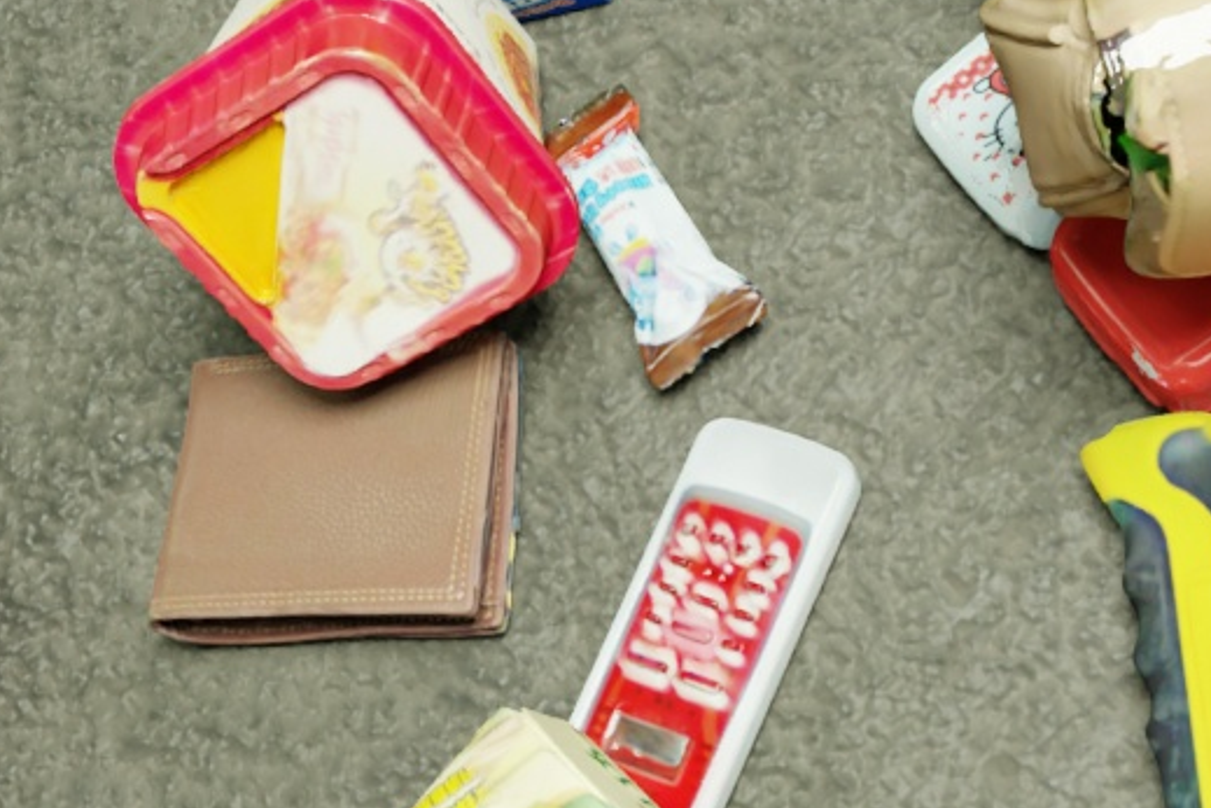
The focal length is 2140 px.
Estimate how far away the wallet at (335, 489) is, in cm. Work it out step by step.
Opposite edges: (170, 496), (515, 496)
Real size ≈ 11.3 cm
Size in the image = 515 - 170 = 345 px
Depth = focal length · real size / size in the image = 2140 · 11.3 / 345 = 70.1 cm
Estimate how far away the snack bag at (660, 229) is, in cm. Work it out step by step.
Opposite edges: (568, 117), (720, 348)
Real size ≈ 9.0 cm
Size in the image = √((720 - 568)² + (348 - 117)²) = 277 px
Depth = focal length · real size / size in the image = 2140 · 9.0 / 277 = 69.5 cm
